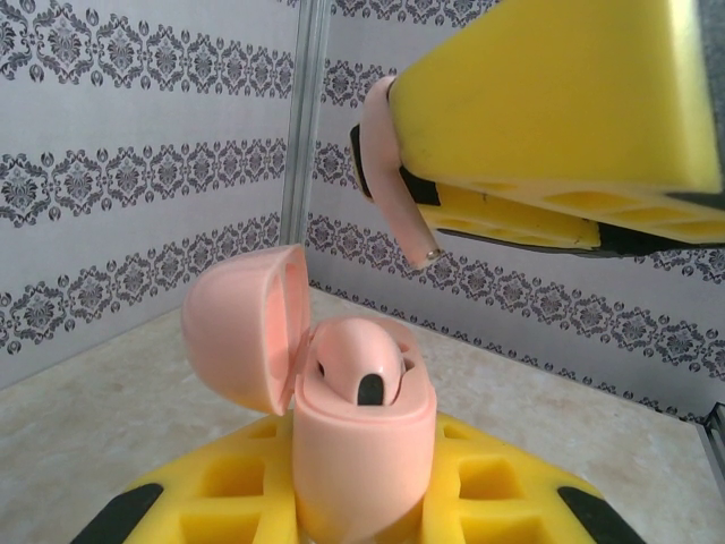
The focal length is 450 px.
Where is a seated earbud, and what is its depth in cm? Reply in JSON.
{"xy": [360, 367], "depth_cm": 5.9}
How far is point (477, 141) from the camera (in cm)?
6.2
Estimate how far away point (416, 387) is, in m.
0.064
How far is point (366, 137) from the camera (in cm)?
7.8
